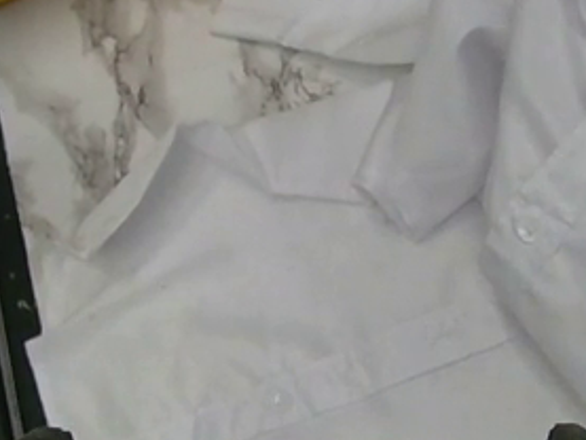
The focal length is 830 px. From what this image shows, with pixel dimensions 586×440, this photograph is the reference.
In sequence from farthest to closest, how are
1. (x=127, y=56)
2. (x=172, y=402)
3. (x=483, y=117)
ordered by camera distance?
1. (x=127, y=56)
2. (x=172, y=402)
3. (x=483, y=117)

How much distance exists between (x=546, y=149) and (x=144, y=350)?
241mm

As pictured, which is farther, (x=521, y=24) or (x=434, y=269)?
(x=434, y=269)

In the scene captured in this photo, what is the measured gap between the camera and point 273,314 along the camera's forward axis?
0.433 metres

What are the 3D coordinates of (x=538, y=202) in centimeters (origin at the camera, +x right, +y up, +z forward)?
(9.7, 0.7, 32.7)

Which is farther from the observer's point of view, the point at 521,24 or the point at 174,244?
the point at 174,244

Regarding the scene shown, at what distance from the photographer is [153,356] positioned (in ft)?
1.478

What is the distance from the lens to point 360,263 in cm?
42.5

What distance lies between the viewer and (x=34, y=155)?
552mm

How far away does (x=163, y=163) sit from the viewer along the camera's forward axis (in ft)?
1.529

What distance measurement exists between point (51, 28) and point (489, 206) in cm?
36.8

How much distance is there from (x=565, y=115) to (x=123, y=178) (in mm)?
260

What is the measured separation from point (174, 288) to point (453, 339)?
159 mm

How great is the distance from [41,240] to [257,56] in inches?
6.78

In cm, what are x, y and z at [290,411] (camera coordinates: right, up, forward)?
(-0.1, -9.5, 40.7)

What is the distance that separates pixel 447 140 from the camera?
0.386 meters

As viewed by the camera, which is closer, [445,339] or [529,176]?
[529,176]

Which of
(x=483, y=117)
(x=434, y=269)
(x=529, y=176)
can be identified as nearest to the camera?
(x=529, y=176)

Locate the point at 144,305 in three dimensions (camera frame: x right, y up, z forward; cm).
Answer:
(-8.2, -4.8, 46.4)

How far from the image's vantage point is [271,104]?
49.4cm

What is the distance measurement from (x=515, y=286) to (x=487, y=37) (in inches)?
4.30

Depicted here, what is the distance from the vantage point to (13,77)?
588 mm

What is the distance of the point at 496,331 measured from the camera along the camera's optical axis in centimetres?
38.3
